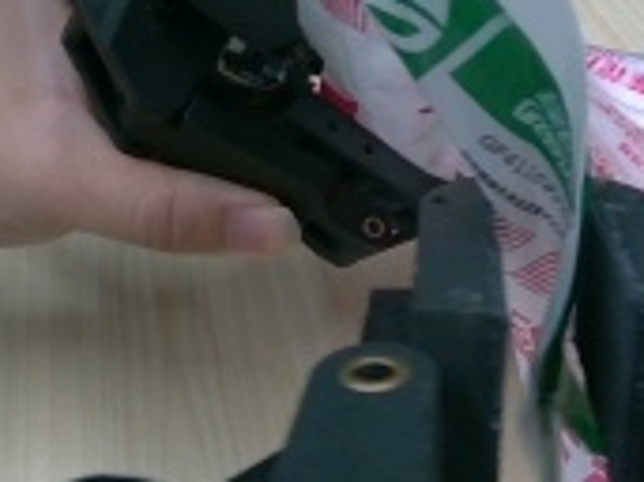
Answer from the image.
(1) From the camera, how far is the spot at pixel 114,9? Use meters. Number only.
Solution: 0.175
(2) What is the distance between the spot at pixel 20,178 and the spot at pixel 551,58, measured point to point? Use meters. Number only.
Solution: 0.147
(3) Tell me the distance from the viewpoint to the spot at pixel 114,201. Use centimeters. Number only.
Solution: 19.1
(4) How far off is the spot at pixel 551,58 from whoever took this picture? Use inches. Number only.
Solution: 3.2
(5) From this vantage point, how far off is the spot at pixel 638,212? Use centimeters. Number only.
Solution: 9.1
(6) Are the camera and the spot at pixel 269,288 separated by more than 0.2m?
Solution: yes
